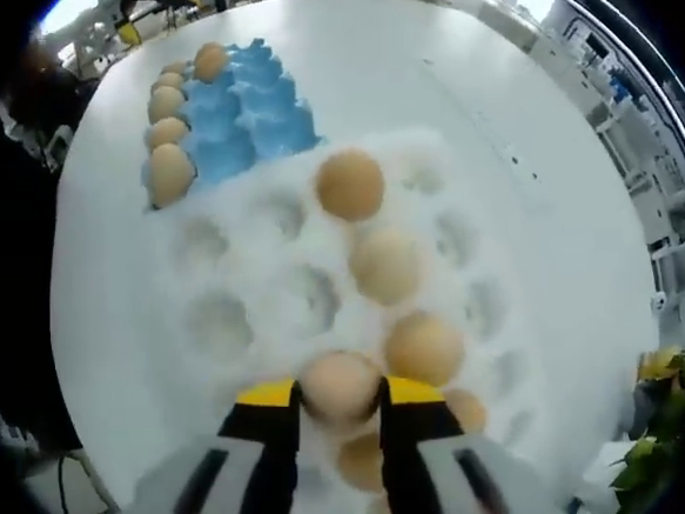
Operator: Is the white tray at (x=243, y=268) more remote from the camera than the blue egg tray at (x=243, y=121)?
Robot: no
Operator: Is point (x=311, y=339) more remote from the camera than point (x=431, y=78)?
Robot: no
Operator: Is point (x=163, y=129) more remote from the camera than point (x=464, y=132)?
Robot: no
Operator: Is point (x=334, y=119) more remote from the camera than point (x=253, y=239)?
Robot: yes
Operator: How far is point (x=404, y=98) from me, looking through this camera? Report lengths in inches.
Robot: Around 8.7 in.
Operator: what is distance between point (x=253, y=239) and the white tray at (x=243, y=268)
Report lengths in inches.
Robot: ~0.7 in
